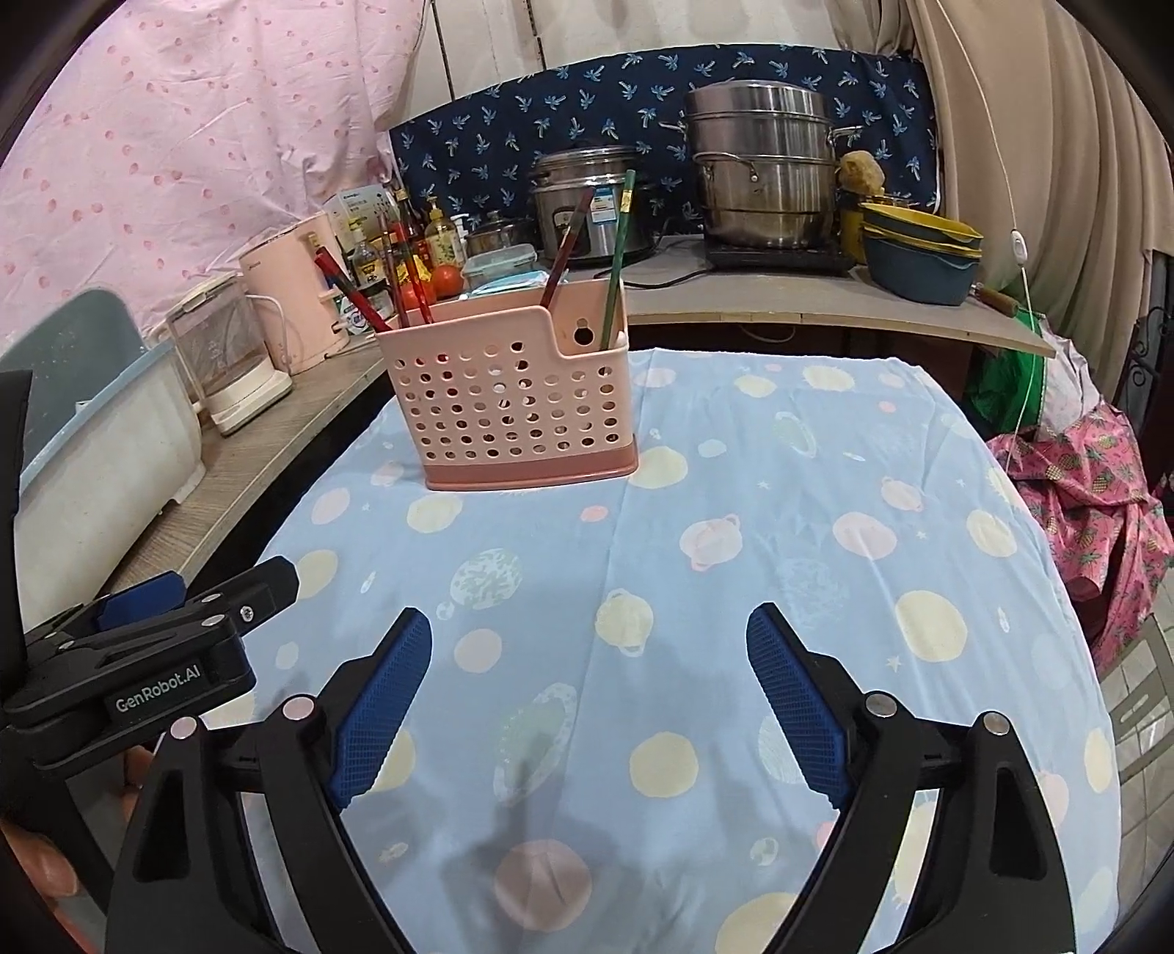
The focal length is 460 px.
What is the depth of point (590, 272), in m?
0.82
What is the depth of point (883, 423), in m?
0.37
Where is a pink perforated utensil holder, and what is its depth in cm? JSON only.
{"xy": [511, 395], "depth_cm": 32.1}
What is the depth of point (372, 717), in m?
0.07
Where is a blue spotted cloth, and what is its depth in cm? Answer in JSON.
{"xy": [588, 780], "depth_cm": 19.0}
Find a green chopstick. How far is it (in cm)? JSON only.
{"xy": [613, 289], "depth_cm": 31.9}
